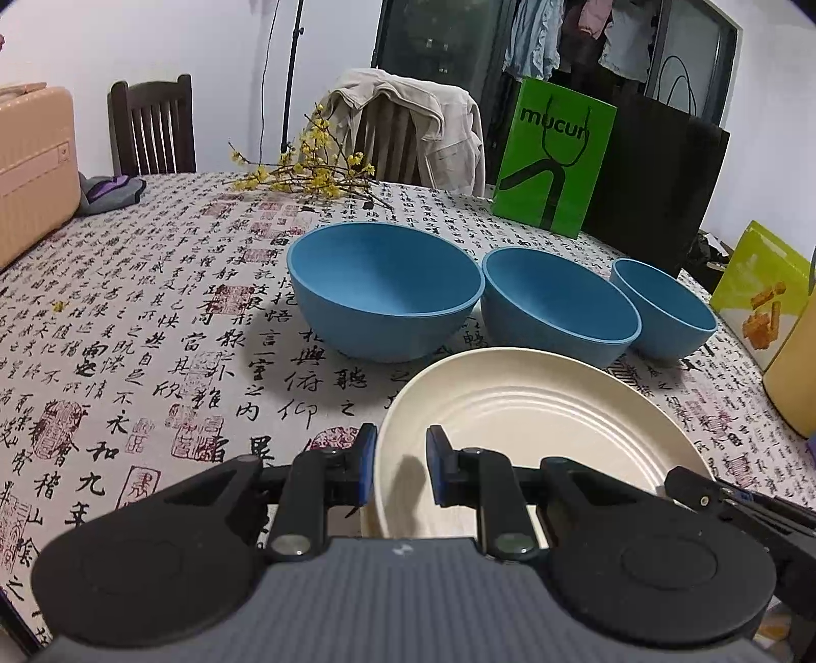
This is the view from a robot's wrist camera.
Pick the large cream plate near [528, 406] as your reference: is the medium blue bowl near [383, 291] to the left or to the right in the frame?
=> Left
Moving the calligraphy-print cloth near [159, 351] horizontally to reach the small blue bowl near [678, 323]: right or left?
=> Right
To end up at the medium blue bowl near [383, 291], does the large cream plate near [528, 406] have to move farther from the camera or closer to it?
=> Farther
